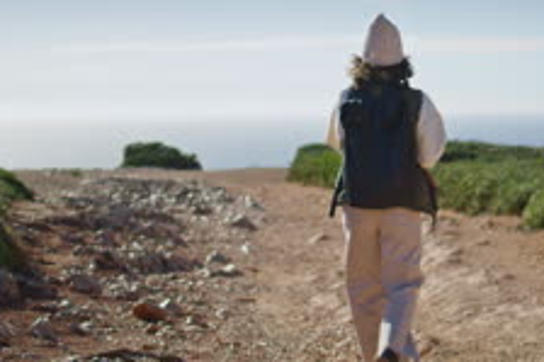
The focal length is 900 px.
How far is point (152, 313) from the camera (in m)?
8.617
